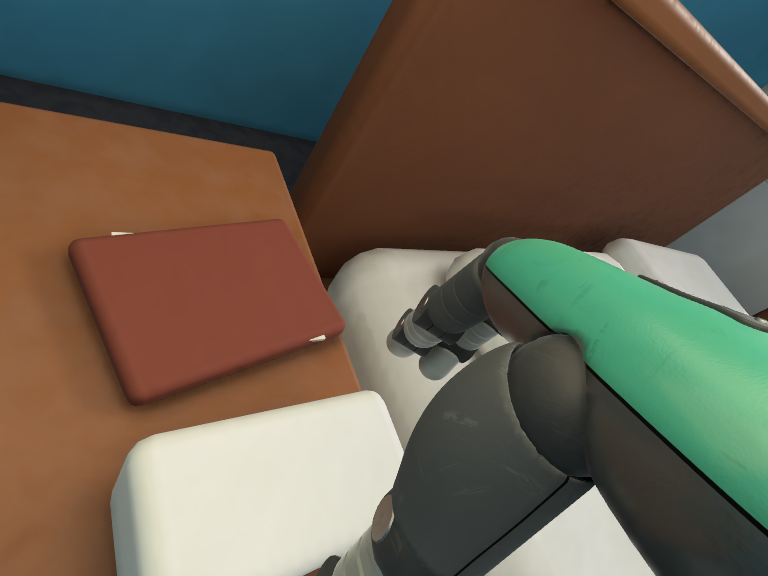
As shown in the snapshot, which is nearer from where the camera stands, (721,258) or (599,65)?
(599,65)

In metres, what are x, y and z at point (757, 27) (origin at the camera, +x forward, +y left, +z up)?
(2.292, -1.943, 1.355)

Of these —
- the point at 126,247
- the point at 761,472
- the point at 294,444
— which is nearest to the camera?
the point at 761,472

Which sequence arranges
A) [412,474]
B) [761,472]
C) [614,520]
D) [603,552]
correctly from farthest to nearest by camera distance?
1. [614,520]
2. [603,552]
3. [412,474]
4. [761,472]

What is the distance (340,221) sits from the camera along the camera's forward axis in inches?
38.56

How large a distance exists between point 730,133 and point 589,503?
3.988ft

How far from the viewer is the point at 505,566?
2.219ft

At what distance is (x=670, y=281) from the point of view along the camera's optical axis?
4.546 feet

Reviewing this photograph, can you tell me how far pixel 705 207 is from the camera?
1.853 meters

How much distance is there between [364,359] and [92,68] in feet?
3.950

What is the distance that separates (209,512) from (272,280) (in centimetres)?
25.7

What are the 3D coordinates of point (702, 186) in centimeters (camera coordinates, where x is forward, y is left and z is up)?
(163.0, -117.9, 37.6)

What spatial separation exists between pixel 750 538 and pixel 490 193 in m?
1.116

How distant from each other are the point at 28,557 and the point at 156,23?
1.408 m

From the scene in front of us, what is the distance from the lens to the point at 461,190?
3.459ft

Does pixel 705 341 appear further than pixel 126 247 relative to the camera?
No

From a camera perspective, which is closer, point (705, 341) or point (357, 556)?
point (705, 341)

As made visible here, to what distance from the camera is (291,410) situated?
298 mm

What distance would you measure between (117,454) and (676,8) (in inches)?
41.06

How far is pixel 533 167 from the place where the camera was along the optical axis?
1.087m

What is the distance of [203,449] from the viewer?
0.253 metres

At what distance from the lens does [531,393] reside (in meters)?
0.090

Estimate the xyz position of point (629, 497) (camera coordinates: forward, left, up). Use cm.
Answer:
(7.2, -4.0, -3.4)
